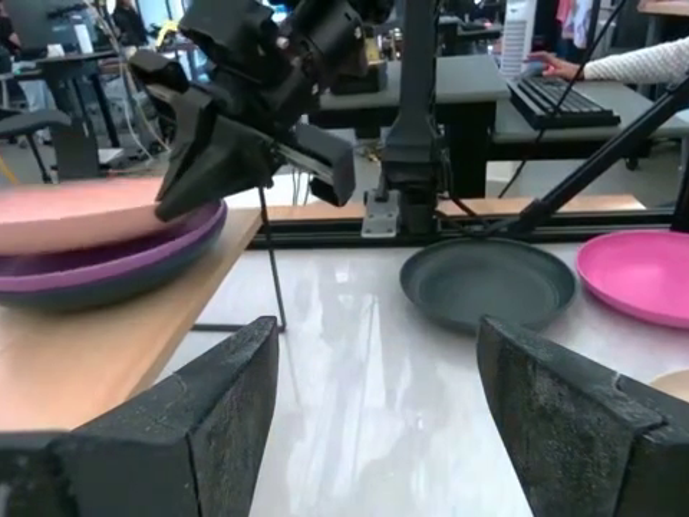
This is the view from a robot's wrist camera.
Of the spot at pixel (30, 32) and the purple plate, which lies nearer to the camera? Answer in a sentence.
The nearer one is the purple plate.
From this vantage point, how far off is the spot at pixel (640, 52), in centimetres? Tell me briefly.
Somewhere near 125cm.
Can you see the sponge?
No
